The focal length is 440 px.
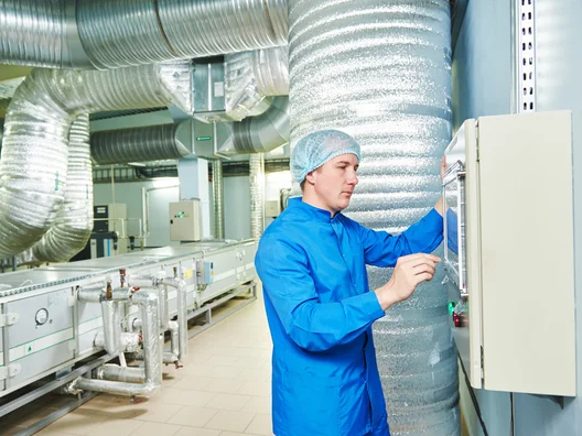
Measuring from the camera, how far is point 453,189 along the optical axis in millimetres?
1058

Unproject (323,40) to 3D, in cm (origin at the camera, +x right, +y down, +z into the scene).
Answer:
(11, -59, 149)

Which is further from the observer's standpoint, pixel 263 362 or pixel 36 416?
pixel 263 362

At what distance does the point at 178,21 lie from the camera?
8.54ft

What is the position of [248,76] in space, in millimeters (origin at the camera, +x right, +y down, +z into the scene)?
(-332, -1106, 3463)

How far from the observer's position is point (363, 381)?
4.10 ft

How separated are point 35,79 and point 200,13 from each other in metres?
1.90

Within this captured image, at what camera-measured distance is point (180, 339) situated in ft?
10.4

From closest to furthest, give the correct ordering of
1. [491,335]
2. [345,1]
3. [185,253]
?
[491,335] → [345,1] → [185,253]

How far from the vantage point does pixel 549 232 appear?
0.82m

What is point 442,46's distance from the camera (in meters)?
1.51

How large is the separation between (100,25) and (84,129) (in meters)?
2.19

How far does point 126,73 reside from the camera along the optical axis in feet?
11.6

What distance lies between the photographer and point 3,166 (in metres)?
3.66

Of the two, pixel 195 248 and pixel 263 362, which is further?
pixel 195 248

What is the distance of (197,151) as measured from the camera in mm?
5268

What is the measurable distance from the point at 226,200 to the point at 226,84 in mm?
7899

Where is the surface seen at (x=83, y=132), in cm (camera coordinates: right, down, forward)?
(-217, -89, 458)

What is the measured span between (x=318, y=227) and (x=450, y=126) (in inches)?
25.3

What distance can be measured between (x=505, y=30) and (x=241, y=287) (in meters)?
4.93

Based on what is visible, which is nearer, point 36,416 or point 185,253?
point 36,416

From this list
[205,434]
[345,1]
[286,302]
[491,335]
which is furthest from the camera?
[205,434]

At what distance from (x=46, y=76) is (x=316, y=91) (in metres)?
3.03
